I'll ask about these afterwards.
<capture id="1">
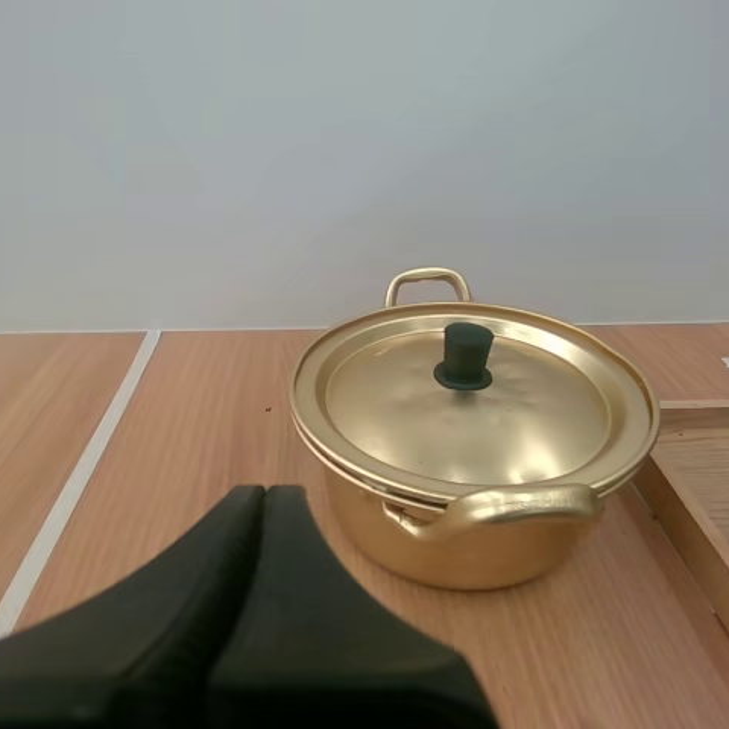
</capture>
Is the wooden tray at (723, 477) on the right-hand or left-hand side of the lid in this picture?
right
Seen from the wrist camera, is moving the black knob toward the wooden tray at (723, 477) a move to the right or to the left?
right
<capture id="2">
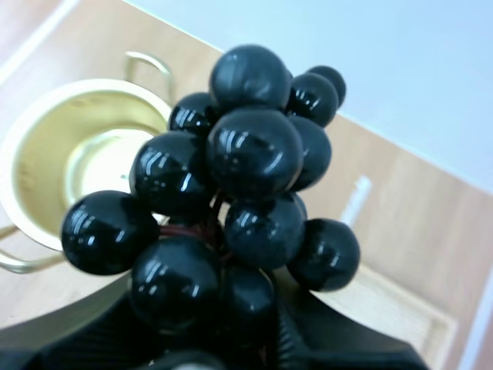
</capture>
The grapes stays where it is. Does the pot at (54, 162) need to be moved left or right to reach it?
right
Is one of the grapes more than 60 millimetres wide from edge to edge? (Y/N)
N
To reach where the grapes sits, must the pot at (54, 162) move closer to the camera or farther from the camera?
closer
